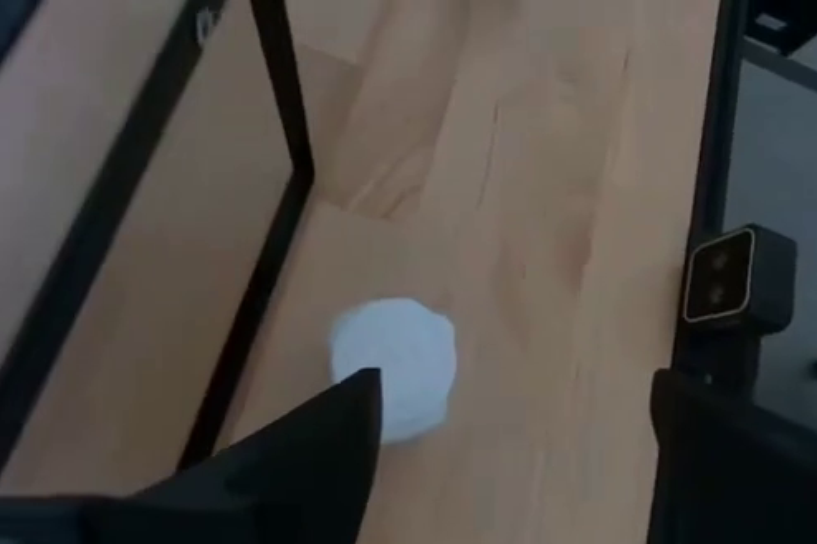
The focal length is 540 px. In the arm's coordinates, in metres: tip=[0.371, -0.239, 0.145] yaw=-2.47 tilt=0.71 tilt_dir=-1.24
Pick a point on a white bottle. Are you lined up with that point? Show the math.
White bottle: at (394, 367)
Going straight down, the gripper lands at: (412, 439)
Error right in the picture ≈ -0.019 m
Error up in the picture ≈ 0.018 m
Picture right, in the arm's axes = (cos(yaw), sin(yaw)) = (cos(-2.47), sin(-2.47)) = (-0.783, -0.622)
Picture up, in the arm's axes = (-sin(yaw), cos(yaw)) = (0.622, -0.783)
Move = error right × picture right + error up × picture up = -0.019 × (-0.783, -0.622) + 0.018 × (0.622, -0.783) = (0.026, -0.002) m
Target = tip + move = (0.371, -0.239) + (0.026, -0.002) = (0.397, -0.241) m
Distance to move = √(0.026² + (-0.002)²) = 0.026 m
Lined up (within 0.02 m)? 0.026 ≥ 0.02, so no
